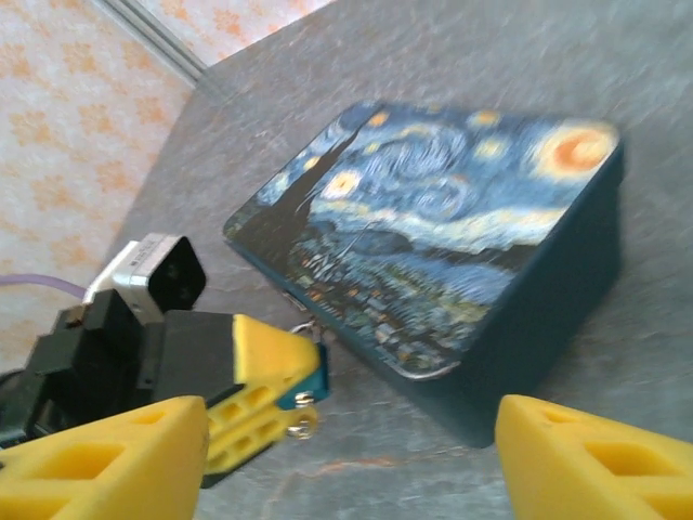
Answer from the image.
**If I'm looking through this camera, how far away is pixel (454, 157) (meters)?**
0.190 m

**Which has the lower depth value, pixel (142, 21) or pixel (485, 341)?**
pixel (485, 341)

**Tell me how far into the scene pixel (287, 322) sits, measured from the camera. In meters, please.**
0.334 m

